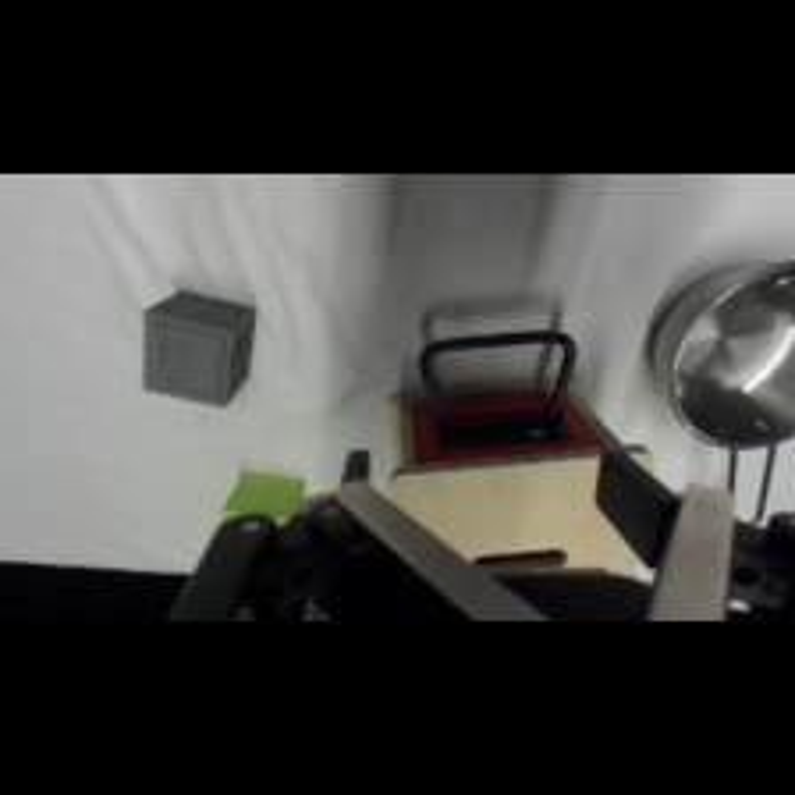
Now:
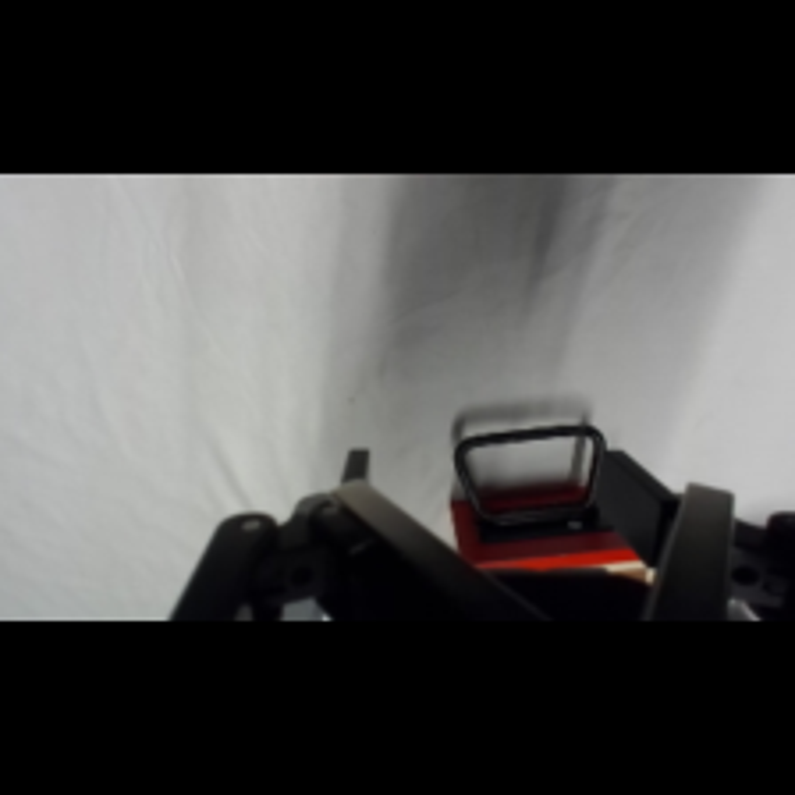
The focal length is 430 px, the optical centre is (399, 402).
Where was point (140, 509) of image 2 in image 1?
[20, 265]
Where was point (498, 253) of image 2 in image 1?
out of view
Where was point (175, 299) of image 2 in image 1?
out of view
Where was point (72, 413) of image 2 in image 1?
out of view
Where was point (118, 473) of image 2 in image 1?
out of view
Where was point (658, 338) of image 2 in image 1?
out of view
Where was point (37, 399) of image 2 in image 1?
out of view
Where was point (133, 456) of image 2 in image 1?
out of view
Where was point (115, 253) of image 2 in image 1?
out of view
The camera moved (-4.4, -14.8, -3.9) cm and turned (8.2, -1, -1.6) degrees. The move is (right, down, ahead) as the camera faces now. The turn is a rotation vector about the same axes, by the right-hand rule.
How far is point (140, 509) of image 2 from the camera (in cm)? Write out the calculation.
Match in image 1: (20, 265)
Lens distortion: small
With the camera's turn undone = (20, 265) rotated by (-8.2, 1, 1.6) degrees = (49, 322)
Parallax in y = 322 - 509 = -187 px
Pixels from centre = 322 - 402 = -80 px
Depth = (focal length * move down - pixels from centre * move ahead) / parallax = (430 * (-14.8) - (-80) * (-3.9)) / (-187) = (-6364 - 312) / (-187) = -6676 / (-187) = 35.7 cm
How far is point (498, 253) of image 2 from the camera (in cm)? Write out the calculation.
Match in image 1: out of view, so can't triangulate
Estimated depth: about 28.8 cm
